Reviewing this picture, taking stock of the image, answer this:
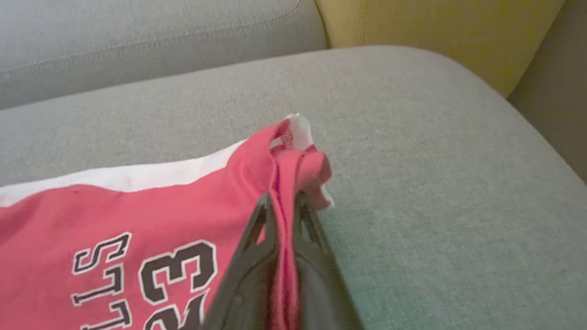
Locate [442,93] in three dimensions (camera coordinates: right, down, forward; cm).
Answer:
(12.0, -5.8, 27.0)

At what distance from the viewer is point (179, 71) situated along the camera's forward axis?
1.393 ft

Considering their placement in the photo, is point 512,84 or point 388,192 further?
point 512,84

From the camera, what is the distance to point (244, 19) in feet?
1.40

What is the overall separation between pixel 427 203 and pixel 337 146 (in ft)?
0.22

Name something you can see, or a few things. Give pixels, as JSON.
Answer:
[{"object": "garment", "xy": [22, 262]}]

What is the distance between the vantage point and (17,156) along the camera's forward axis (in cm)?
22.6

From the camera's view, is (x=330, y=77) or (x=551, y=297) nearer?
(x=551, y=297)

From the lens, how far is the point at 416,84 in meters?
0.28

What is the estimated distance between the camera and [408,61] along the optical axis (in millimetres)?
310

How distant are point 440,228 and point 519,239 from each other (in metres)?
0.04

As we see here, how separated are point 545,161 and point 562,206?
0.132 ft

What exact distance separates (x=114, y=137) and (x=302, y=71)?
0.17 m

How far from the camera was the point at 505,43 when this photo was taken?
0.45 meters

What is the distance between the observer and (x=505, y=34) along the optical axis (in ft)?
1.45

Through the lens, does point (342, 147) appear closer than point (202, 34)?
Yes

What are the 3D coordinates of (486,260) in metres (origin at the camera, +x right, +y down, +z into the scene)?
(0.100, 0.050, 0.170)

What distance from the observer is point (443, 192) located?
198 mm
